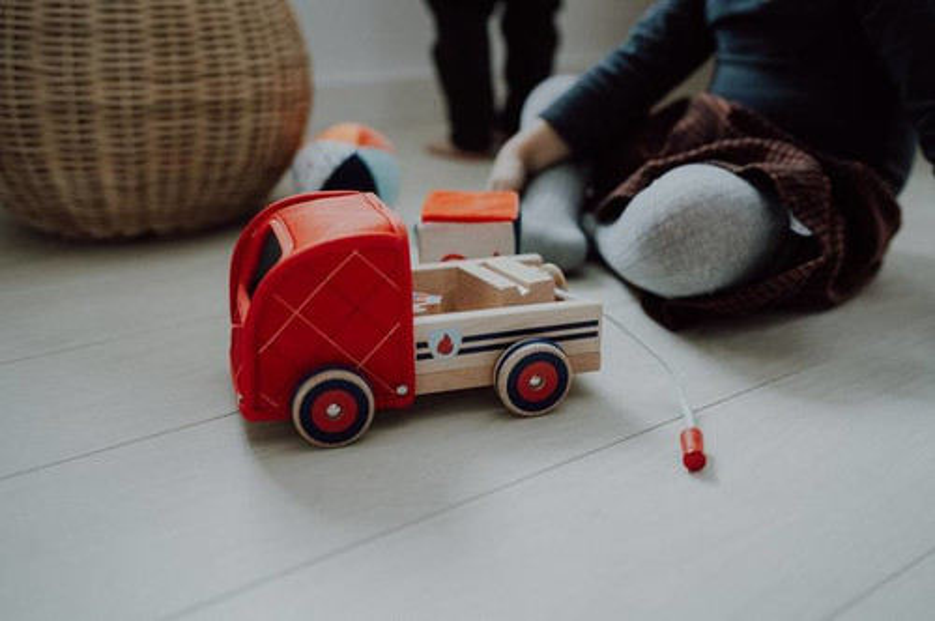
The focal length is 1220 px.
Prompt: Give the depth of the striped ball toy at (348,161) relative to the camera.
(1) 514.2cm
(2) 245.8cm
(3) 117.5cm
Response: 3

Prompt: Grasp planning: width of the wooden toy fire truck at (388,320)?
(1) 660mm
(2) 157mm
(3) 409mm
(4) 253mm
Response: 2

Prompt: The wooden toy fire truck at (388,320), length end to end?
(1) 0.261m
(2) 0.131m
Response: 1

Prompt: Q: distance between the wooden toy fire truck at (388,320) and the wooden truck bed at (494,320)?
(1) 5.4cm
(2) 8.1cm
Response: 2

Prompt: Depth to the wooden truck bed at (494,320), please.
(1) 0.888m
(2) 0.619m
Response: 1

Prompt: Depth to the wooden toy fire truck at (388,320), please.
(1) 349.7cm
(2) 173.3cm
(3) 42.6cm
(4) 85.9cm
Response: 4

